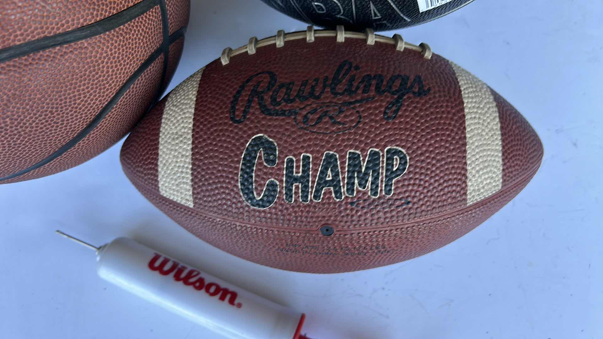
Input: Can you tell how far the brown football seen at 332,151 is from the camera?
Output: 32.0cm.
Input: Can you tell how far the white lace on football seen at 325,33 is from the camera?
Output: 35.9cm.
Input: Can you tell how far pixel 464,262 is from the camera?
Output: 47.0cm.
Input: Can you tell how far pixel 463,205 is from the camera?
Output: 33.4cm.
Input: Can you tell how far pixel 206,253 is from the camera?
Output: 47.1cm.
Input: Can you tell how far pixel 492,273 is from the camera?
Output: 46.9cm.
